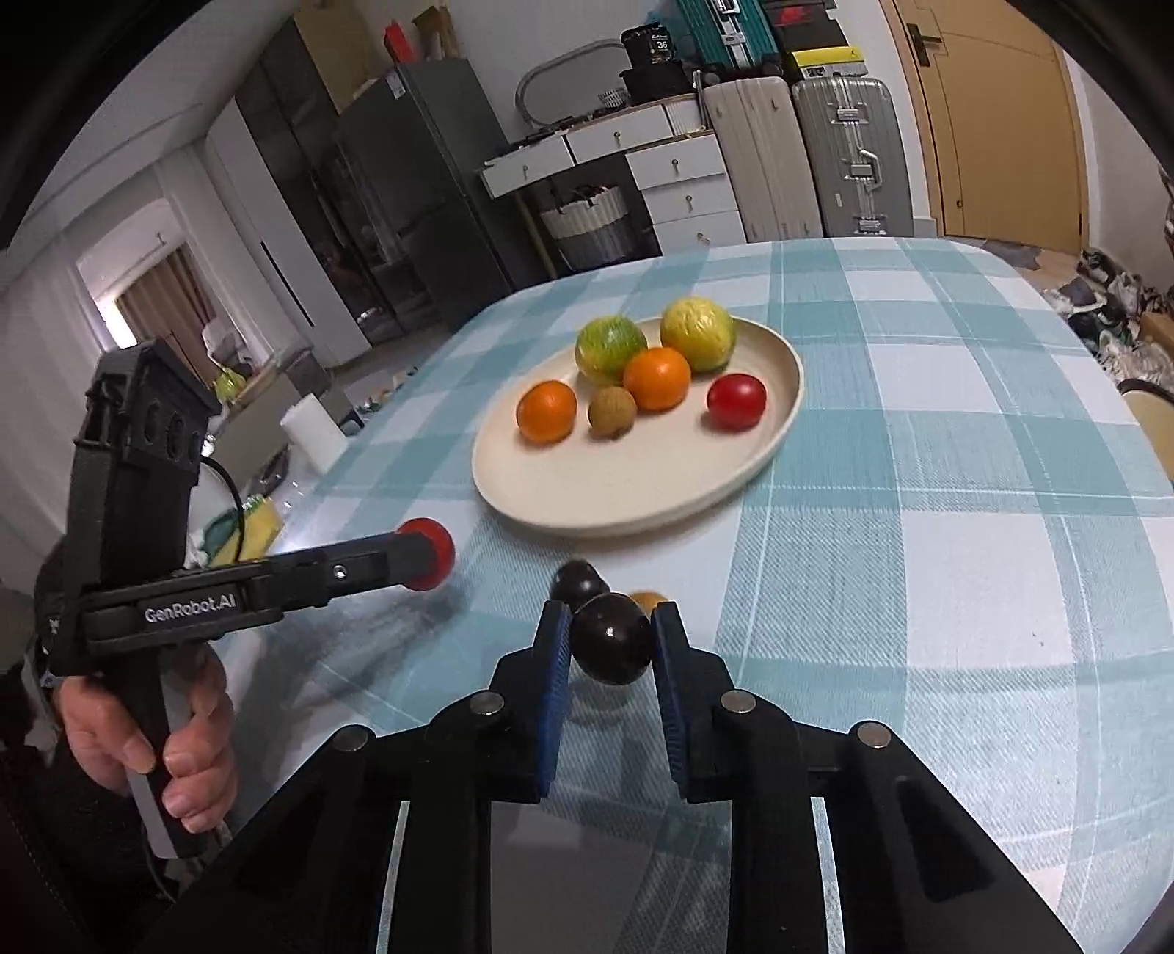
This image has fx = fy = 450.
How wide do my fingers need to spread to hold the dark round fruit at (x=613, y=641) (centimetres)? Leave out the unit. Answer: 2.3
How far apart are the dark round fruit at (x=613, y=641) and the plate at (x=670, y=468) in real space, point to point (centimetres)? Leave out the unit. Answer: 13.3
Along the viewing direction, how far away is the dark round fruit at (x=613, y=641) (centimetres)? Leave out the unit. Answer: 11.8
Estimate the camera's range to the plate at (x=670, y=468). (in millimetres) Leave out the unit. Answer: 235
